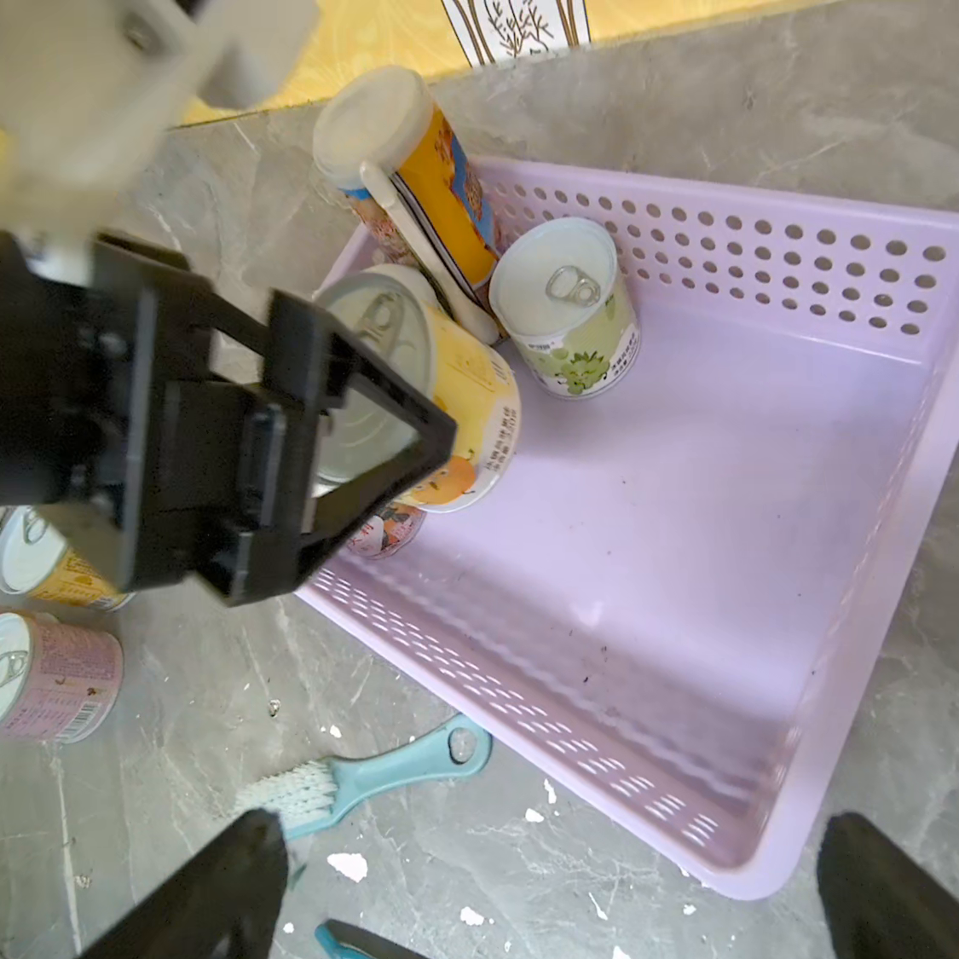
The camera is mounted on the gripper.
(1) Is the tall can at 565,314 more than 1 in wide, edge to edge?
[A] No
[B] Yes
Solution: [B] Yes
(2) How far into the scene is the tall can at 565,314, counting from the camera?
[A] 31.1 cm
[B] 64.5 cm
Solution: [A] 31.1 cm
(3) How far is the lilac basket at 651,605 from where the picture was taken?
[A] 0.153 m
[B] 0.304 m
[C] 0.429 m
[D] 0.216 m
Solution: [B] 0.304 m
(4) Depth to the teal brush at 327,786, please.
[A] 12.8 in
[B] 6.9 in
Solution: [A] 12.8 in
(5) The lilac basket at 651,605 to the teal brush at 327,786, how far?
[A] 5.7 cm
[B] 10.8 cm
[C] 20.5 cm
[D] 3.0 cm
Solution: [C] 20.5 cm
